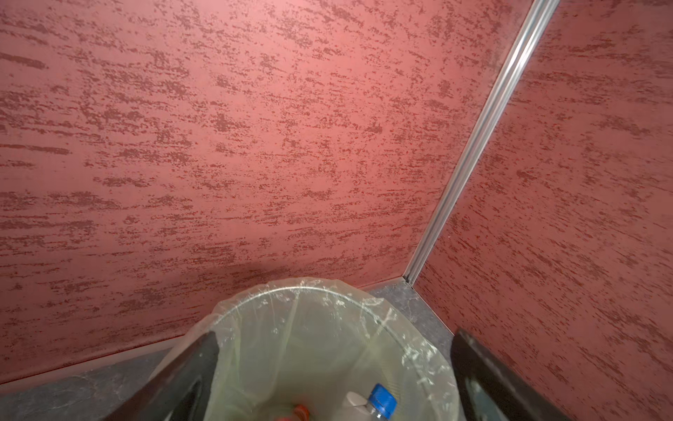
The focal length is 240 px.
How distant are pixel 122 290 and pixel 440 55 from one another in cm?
71.1

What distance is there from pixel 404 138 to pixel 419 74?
0.120m

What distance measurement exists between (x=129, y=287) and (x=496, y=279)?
83.0 cm

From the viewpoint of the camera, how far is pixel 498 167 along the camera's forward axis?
2.057 feet

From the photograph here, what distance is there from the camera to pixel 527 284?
22.95 inches

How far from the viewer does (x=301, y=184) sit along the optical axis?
463 mm

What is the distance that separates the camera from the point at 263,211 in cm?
45.2

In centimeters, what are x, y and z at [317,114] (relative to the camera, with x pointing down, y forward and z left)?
(-15.0, 40.4, 2.9)

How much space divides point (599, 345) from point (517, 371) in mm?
195

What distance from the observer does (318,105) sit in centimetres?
39.7

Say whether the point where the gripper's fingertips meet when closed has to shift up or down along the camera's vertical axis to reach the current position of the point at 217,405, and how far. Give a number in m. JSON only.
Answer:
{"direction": "down", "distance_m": 0.162}

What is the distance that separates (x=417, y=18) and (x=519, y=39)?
1.080ft

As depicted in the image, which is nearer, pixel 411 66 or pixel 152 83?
pixel 152 83

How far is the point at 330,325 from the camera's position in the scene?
347 millimetres

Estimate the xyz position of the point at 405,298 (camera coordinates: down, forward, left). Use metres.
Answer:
(0.269, 0.767, -0.232)

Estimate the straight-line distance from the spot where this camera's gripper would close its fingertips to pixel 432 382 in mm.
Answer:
230

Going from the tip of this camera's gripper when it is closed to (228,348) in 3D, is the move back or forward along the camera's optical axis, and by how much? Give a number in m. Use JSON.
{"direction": "forward", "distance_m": 0.188}

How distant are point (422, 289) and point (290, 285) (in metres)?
0.677

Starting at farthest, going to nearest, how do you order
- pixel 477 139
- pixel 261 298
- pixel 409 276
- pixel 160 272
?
pixel 409 276 → pixel 477 139 → pixel 160 272 → pixel 261 298

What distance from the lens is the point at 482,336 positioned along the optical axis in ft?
2.236

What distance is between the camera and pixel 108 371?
1.408 feet

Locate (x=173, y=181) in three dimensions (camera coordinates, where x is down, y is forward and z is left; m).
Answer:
(-0.039, 0.354, 0.240)

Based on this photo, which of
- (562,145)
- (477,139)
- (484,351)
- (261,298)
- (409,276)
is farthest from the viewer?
(409,276)

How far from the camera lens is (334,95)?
40.2 centimetres

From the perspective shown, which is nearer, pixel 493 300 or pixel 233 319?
pixel 233 319

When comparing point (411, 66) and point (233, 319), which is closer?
point (233, 319)

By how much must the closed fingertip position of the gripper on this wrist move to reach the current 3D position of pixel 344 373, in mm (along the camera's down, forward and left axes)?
(180, 262, -16)
